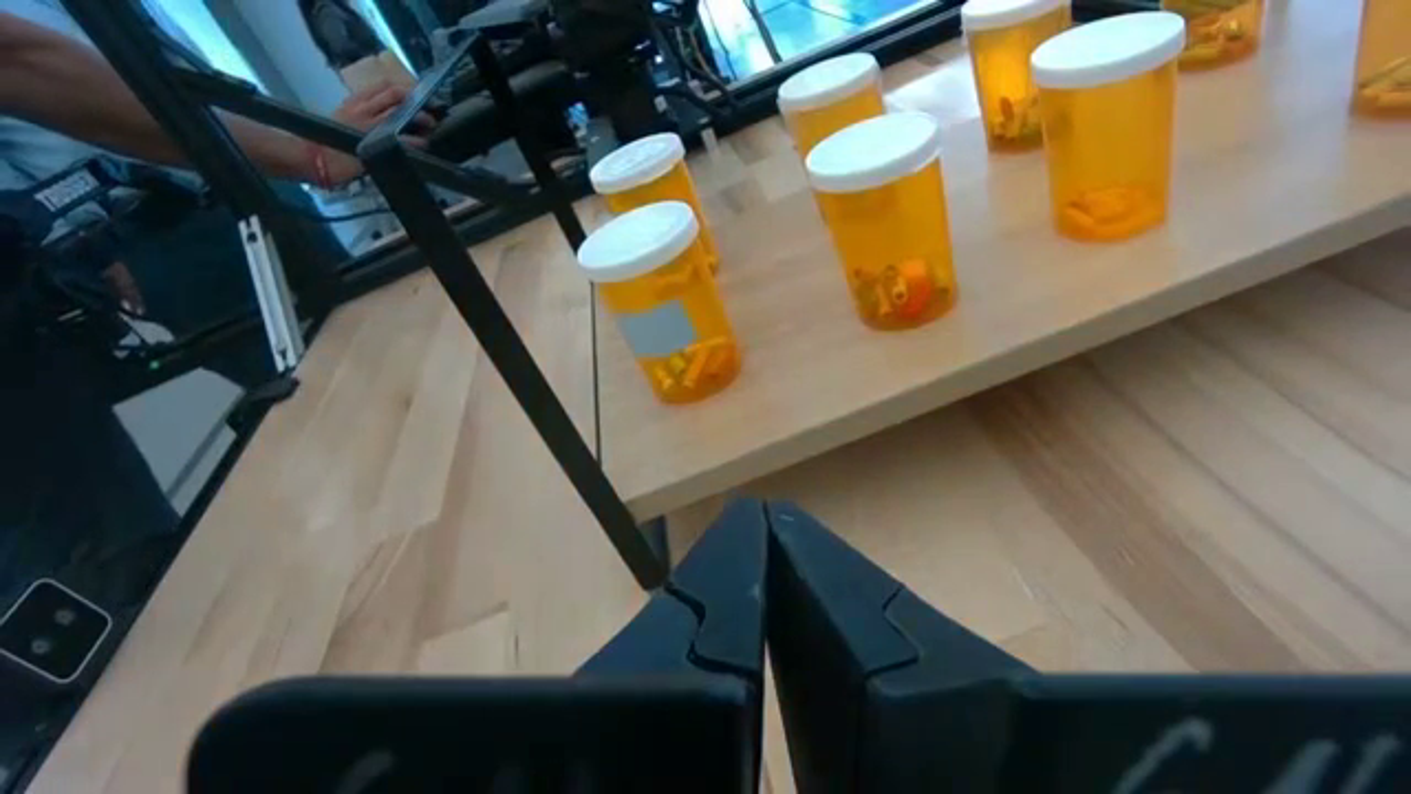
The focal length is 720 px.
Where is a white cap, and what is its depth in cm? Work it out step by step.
Pixel: (878, 151)
Edges: (807, 169), (939, 136)
Size in the image = sqrt((939 - 807)^2 + (169 - 136)^2) = 136 px
Physical size: about 4.4 cm
Depth = focal length * physical size / size in the image = 720 * 4.4 / 136 = 23.3 cm
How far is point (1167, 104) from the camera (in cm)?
23.9
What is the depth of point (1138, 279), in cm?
24.8
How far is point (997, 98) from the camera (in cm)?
33.6
